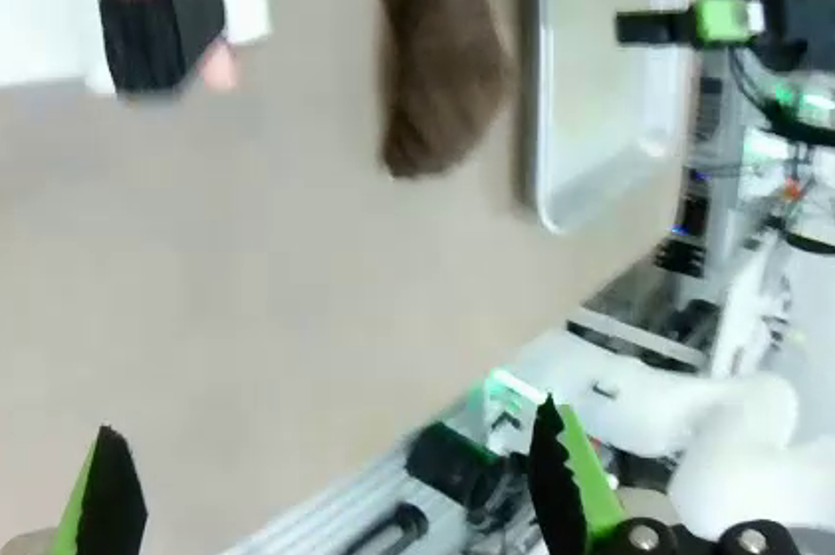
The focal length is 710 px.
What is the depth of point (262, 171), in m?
0.403
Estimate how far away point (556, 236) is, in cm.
67.3
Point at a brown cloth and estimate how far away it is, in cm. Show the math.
Location: (447, 66)
Edge pixels: (388, 48), (499, 41)
Span in the image = sqrt((499 - 388)^2 + (48 - 41)^2) = 111 px
True span: about 7.1 cm
Depth = focal length * true span / span in the image = 710 * 7.1 / 111 = 45.4 cm
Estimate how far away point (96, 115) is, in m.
0.324
